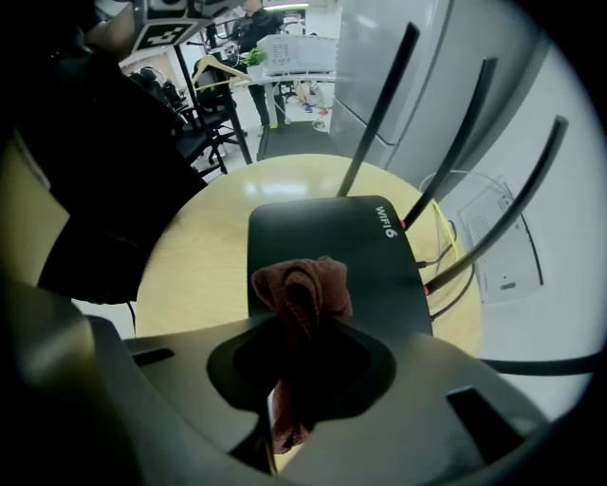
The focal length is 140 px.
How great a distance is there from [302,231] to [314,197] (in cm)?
9.8

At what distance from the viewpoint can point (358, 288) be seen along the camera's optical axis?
0.124 m

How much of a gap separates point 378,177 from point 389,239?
0.167m

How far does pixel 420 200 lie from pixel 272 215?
0.165 meters

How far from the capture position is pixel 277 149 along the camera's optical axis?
0.645 meters

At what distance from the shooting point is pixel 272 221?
151mm

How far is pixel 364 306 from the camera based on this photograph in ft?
0.385

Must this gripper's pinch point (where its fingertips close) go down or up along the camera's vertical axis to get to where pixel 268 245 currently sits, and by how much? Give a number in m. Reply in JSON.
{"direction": "up", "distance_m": 0.047}

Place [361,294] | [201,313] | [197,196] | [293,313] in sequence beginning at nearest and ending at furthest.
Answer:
1. [293,313]
2. [361,294]
3. [201,313]
4. [197,196]

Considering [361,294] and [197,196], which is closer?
[361,294]

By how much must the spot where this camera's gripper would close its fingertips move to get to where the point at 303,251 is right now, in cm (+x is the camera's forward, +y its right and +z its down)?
(3.2, 0.6, -4.2)

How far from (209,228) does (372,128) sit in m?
0.245

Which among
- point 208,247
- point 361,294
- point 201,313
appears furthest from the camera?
point 208,247

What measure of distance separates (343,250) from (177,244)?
249mm

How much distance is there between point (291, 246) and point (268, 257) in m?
0.025

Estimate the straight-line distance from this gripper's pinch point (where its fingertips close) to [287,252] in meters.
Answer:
0.053

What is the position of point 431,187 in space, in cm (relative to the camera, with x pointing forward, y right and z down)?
(11.0, 12.6, -5.3)

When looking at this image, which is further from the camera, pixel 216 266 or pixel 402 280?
pixel 216 266

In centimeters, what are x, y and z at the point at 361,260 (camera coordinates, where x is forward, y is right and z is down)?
(13.4, 5.6, 2.0)

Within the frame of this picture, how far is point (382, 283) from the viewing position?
0.125 meters

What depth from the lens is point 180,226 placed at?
19.9 centimetres

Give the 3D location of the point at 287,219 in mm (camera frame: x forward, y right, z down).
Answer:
(153, -19, -22)

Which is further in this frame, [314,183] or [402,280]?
[314,183]

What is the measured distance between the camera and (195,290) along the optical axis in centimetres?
16.0

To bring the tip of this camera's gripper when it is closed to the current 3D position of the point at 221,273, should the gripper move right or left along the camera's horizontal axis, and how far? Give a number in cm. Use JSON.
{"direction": "left", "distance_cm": 10.4}

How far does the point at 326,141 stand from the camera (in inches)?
26.56

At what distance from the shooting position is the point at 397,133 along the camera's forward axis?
0.311m
